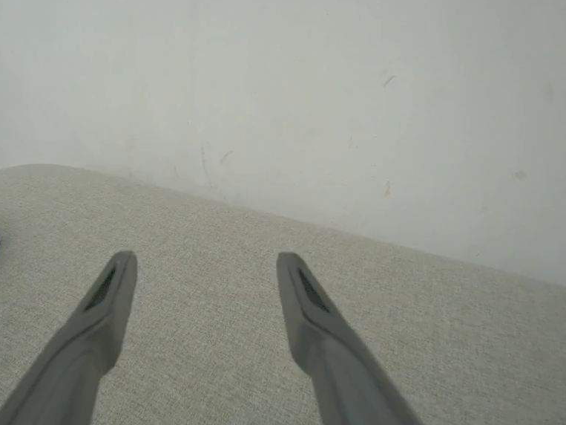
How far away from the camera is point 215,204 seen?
404mm

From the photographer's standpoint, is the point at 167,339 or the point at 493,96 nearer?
the point at 167,339

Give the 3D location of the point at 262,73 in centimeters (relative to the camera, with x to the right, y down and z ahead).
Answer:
(-2.6, -17.2, 46.0)

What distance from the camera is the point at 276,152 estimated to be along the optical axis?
51.5 cm

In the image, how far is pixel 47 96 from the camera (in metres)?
0.603

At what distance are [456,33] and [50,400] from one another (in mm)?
433

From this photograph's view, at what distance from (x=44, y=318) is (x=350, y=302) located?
0.721 ft

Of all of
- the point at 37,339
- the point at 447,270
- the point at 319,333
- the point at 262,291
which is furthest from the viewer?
the point at 447,270

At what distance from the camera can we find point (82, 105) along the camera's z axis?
0.587 m

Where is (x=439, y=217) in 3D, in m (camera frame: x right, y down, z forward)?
(0.187, 0.006, 0.489)

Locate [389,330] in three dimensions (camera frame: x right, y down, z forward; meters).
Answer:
(0.070, 0.080, 0.264)

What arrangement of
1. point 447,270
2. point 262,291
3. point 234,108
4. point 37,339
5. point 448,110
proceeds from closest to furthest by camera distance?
point 37,339
point 262,291
point 447,270
point 448,110
point 234,108

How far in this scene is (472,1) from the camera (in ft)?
1.192

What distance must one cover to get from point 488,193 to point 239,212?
0.279 metres

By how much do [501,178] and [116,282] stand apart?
455 mm

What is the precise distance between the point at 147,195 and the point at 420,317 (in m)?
0.294

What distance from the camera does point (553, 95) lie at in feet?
1.268

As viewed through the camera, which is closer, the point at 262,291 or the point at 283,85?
the point at 262,291

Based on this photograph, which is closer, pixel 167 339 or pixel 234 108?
pixel 167 339

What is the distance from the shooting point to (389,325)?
0.268 meters

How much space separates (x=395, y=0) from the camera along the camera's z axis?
1.244 ft

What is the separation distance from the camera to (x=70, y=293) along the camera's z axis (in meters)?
0.248

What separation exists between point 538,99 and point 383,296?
256 mm
